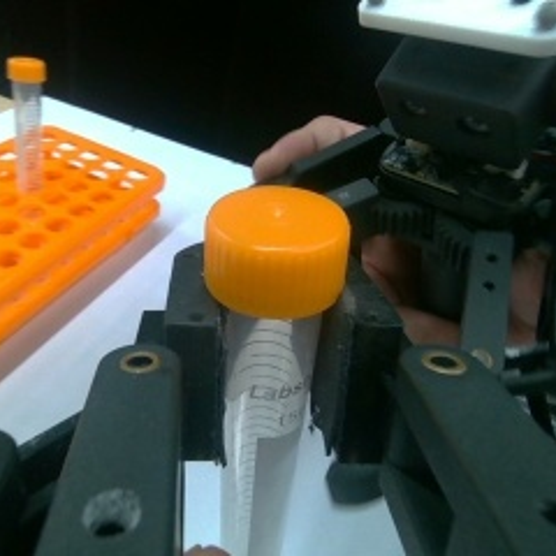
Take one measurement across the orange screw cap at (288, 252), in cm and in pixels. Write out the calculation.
Physical span ≈ 2.4 cm
Endpoints: (205, 252), (346, 252)
Span in the image = 346 - 205 = 141 px
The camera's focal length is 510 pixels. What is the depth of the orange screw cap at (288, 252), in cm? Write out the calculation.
Depth = focal length * physical span / span in the image = 510 * 2.4 / 141 = 8.7 cm
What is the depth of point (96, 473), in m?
0.054
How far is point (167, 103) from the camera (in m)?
1.205
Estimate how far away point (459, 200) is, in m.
0.149
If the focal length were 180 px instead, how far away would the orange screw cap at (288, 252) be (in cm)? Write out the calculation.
Depth = focal length * physical span / span in the image = 180 * 2.4 / 141 = 3.1 cm
